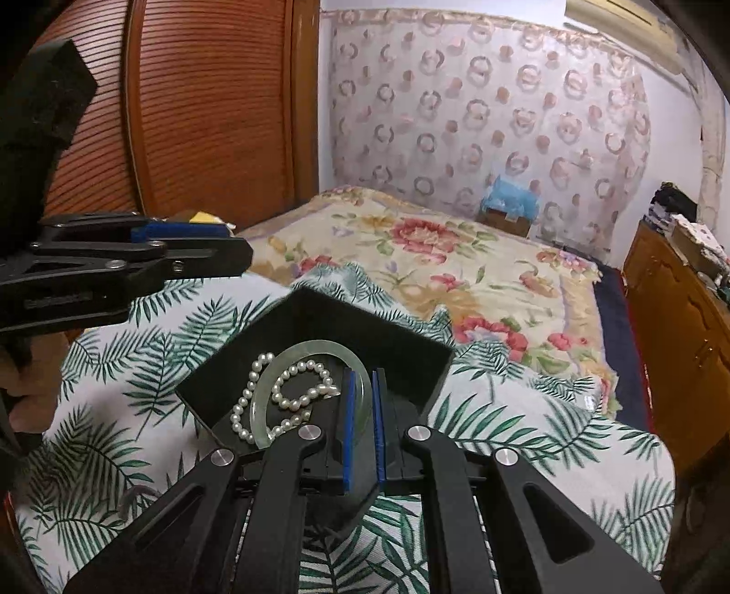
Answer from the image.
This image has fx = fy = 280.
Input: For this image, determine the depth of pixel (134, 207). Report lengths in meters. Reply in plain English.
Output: The camera is 0.62 metres from pixel (134, 207).
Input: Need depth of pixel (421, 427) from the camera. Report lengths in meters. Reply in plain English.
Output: Maybe 0.08 metres.
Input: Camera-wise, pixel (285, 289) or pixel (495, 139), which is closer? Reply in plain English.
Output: Looks like pixel (285, 289).
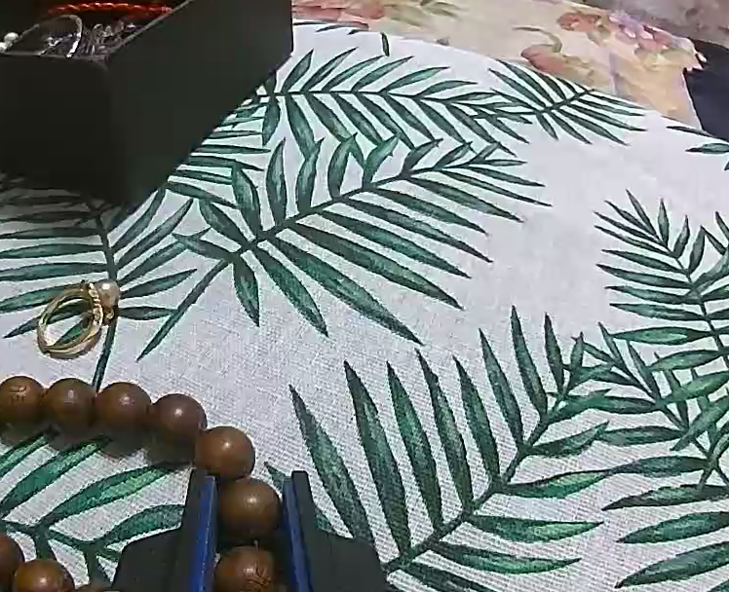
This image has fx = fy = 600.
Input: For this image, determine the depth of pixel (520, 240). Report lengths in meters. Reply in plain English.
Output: The camera is 0.19 metres from pixel (520, 240).
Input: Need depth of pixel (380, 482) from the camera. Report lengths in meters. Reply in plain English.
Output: Maybe 0.13 metres.
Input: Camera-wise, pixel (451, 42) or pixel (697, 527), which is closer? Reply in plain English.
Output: Looks like pixel (697, 527).
